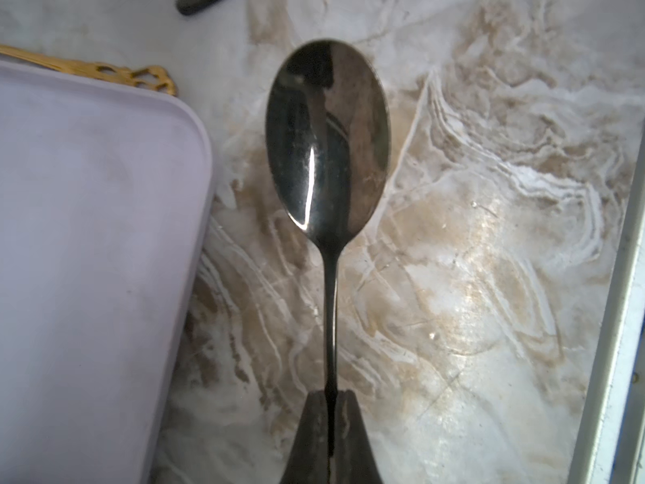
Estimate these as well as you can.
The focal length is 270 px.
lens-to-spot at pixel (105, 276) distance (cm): 14.6
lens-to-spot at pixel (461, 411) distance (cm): 12.1
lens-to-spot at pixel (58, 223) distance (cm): 15.1
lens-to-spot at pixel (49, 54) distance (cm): 16.3
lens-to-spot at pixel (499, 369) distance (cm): 12.0
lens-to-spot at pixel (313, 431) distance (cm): 7.3
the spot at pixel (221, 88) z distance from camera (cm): 14.7
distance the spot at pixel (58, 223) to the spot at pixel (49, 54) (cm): 9.2
